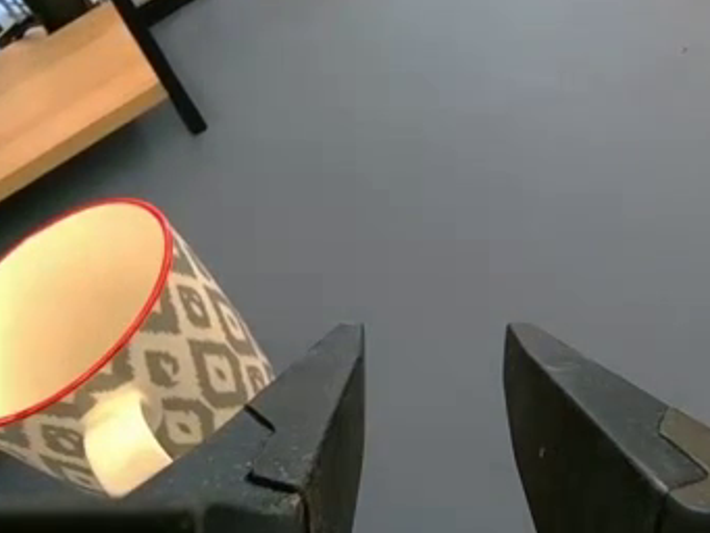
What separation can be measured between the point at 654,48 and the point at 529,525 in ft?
0.832

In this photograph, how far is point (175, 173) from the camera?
1.394 ft

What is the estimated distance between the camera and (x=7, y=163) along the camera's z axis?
0.445 m

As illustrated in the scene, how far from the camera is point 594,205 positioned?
0.293 meters

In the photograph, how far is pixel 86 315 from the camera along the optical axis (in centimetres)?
22.5

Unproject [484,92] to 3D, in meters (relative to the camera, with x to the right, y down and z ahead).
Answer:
(0.072, -0.096, 0.370)

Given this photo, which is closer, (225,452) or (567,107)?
(225,452)

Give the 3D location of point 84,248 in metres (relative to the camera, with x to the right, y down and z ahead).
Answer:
(-0.090, -0.006, 0.230)

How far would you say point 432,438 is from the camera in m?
0.252

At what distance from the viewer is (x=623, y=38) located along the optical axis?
1.170ft

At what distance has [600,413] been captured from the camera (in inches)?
2.91

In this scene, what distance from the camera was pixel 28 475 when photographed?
0.999 ft

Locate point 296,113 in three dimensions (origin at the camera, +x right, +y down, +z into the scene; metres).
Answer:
(-0.035, -0.095, 0.420)

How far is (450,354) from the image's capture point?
27.1 cm

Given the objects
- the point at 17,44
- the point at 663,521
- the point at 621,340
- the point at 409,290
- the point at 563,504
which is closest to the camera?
the point at 663,521

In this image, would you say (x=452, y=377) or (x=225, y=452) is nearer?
(x=225, y=452)

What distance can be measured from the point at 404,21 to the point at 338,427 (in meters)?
0.415

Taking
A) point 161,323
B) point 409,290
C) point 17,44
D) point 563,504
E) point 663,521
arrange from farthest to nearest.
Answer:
point 17,44 → point 409,290 → point 161,323 → point 563,504 → point 663,521

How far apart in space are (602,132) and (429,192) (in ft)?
0.288

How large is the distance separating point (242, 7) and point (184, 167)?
19.5 centimetres

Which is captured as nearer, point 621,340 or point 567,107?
point 621,340

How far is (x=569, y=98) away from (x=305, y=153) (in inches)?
5.86

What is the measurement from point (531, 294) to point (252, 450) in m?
0.225
